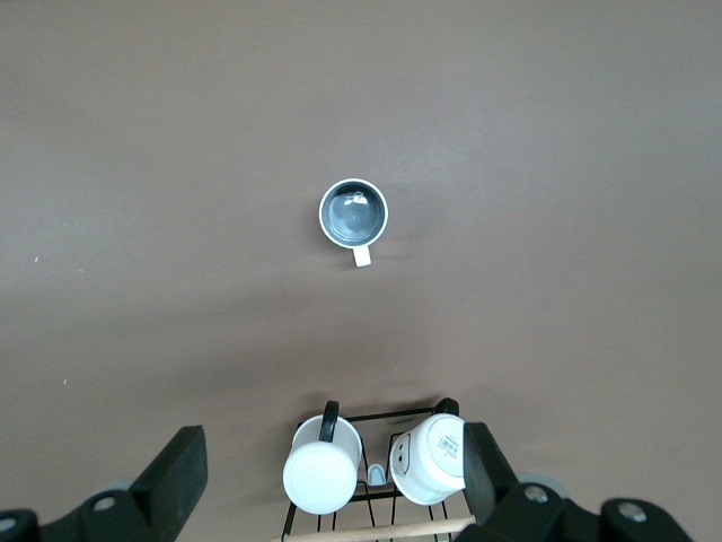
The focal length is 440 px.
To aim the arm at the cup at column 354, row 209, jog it 0.3 cm to the right and 9.4 cm up.
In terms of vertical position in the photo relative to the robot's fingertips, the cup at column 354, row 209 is further up.
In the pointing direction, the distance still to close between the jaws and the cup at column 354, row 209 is 42.8 cm.
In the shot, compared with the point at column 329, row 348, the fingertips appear lower.
